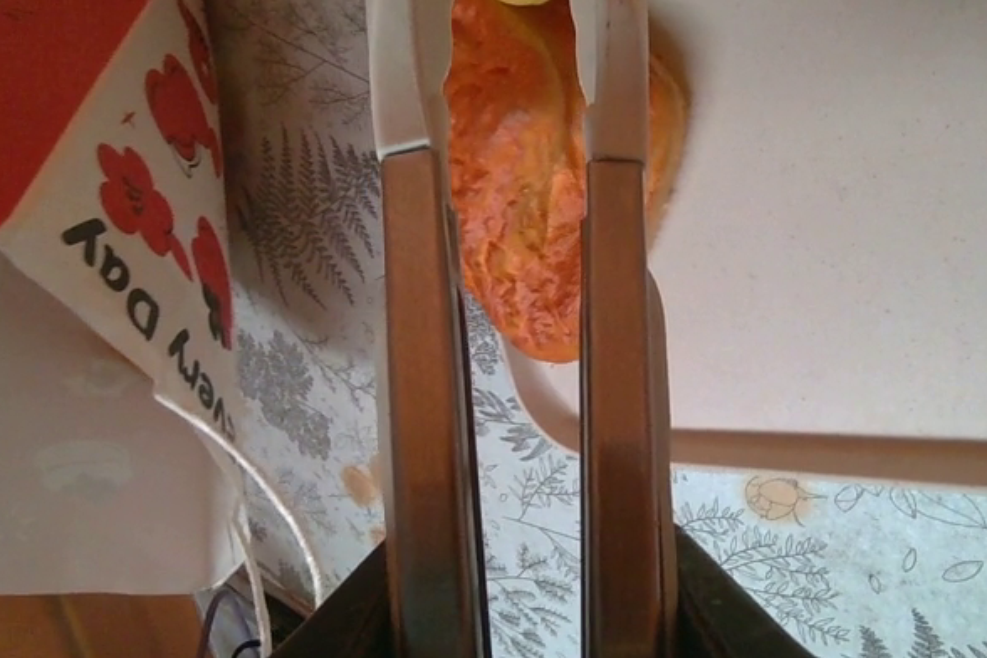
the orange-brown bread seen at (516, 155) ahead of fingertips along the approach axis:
5 inches
